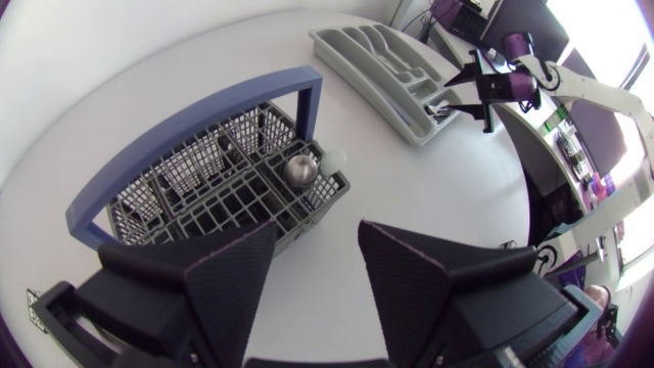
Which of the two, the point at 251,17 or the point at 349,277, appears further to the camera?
the point at 251,17

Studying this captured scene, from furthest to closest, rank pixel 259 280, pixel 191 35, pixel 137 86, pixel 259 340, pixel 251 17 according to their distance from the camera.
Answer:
pixel 251 17
pixel 191 35
pixel 137 86
pixel 259 340
pixel 259 280

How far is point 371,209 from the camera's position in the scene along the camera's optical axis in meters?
0.350

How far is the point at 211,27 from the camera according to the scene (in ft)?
1.696

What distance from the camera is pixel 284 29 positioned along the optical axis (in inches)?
22.25

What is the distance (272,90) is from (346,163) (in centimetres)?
26.1

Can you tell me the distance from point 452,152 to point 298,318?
44.7cm

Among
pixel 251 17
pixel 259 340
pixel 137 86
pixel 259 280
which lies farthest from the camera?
pixel 251 17

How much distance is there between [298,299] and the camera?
0.870 feet

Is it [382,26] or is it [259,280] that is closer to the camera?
[259,280]

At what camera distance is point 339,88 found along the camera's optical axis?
1.551ft

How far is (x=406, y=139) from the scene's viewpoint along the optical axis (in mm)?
425

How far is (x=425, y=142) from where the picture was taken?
1.476ft

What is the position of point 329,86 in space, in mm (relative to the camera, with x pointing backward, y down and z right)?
(-470, -170, 26)

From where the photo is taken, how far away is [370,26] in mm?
564

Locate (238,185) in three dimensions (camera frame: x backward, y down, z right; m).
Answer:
(-0.204, 0.017, -0.072)

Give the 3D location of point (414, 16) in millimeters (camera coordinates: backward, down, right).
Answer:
(-1064, -878, 568)

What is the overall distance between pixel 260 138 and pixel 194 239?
194 mm

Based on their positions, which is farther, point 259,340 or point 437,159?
point 437,159

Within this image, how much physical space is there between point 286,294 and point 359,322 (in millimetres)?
108

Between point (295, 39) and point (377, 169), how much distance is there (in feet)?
1.340

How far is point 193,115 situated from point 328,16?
0.737 meters

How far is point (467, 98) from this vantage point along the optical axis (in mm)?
607
